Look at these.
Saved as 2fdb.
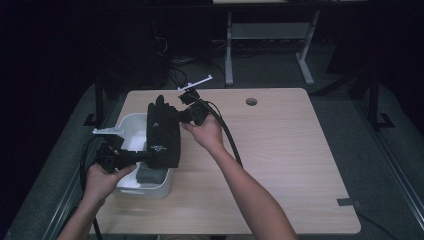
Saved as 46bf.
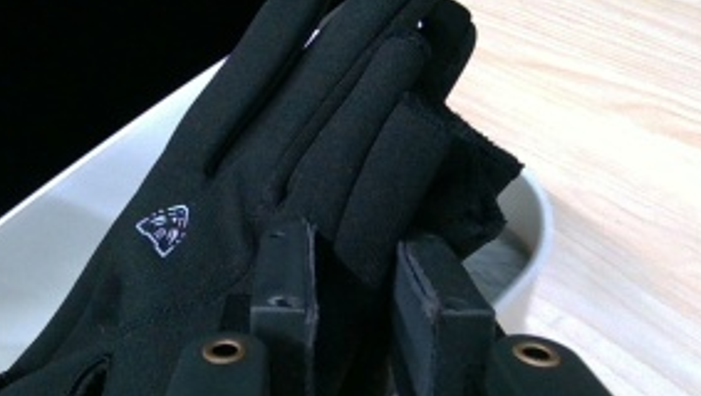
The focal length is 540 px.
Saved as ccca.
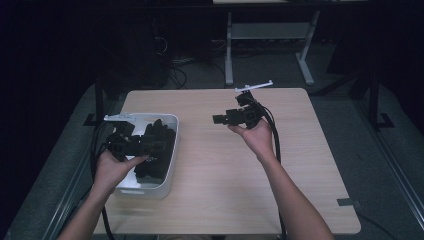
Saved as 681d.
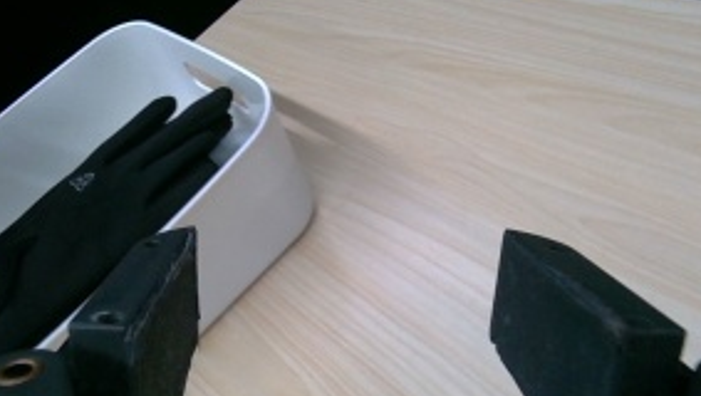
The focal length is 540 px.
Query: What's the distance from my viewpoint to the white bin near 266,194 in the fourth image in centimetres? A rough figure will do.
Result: approximately 29 cm
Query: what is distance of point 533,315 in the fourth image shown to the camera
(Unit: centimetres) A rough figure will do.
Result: approximately 9 cm
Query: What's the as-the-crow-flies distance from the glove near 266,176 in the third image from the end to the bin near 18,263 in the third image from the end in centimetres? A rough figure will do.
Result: approximately 24 cm
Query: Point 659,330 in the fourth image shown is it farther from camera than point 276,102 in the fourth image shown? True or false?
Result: false
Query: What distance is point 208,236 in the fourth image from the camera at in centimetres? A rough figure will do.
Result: approximately 27 cm
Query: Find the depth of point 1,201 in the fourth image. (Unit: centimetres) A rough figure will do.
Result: approximately 37 cm
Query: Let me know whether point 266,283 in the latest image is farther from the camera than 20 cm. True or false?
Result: true
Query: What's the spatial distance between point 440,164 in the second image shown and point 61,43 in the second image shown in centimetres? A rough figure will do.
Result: approximately 52 cm
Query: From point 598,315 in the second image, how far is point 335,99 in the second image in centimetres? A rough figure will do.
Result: approximately 21 cm
